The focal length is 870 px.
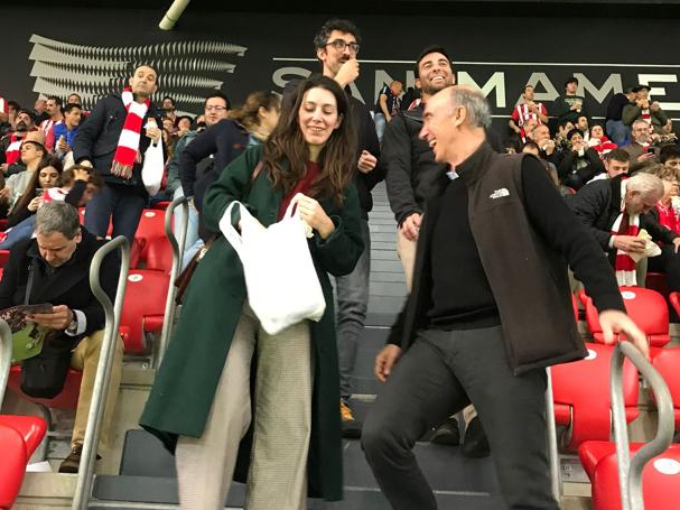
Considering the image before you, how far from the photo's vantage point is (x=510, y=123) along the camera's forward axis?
11036 mm

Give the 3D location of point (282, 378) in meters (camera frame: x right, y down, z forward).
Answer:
(-0.15, 0.33, 2.32)

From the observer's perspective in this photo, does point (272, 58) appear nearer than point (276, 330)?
No

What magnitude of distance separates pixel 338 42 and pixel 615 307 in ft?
5.88

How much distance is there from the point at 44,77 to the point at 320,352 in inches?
476

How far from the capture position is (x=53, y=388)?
3129 millimetres

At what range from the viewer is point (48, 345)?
10.4ft

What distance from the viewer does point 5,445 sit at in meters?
2.54

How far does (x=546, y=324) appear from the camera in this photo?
212 centimetres

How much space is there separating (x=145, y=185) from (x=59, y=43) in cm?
968

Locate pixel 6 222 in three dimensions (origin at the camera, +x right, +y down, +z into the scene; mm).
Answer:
(-2419, -235, 6306)

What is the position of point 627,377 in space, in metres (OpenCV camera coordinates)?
(1.04, 0.44, 3.16)

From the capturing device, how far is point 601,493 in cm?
245

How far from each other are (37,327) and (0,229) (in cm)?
346

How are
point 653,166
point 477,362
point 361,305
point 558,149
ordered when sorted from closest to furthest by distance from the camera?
point 477,362 < point 361,305 < point 653,166 < point 558,149

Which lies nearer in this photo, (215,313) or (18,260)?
(215,313)

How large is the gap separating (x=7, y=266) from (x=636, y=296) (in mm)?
2869

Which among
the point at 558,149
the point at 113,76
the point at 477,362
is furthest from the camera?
the point at 113,76

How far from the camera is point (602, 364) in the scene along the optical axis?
321 centimetres

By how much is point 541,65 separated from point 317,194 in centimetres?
1140

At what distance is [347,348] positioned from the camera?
127 inches

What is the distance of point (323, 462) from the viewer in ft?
7.71

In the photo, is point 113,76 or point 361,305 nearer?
point 361,305
